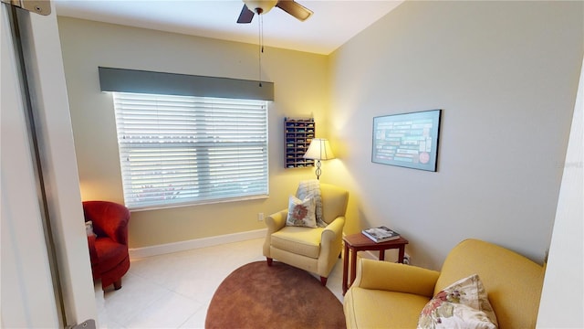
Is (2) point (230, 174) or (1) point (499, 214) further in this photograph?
(2) point (230, 174)

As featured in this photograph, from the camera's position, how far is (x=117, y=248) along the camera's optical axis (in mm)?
2045

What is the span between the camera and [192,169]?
2721mm

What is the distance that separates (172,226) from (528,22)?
11.1 ft

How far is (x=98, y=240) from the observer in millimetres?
2117

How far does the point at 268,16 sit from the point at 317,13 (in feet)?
1.49

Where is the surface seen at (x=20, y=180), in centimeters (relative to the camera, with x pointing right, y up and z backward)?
(-44, -3, -37)

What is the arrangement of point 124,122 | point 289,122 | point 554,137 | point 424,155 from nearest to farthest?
point 554,137 → point 424,155 → point 124,122 → point 289,122

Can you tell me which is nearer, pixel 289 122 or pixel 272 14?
pixel 272 14

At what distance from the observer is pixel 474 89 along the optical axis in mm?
1453

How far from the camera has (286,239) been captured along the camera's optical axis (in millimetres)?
2230

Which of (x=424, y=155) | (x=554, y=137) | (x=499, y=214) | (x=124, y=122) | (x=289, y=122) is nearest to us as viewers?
(x=554, y=137)

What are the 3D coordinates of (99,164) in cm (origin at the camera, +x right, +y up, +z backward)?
(-201, 0, -237)

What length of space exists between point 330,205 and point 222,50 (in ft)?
7.20

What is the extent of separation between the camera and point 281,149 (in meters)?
3.06

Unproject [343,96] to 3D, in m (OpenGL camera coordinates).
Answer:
(0.64, 0.85, -2.83)

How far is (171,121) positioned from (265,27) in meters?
1.44

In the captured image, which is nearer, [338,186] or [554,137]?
[554,137]

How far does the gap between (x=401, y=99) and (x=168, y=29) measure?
2.46m

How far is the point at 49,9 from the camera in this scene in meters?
0.41

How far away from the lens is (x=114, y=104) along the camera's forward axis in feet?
7.73

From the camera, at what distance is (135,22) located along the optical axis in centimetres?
226

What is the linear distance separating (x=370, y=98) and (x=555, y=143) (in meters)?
1.47
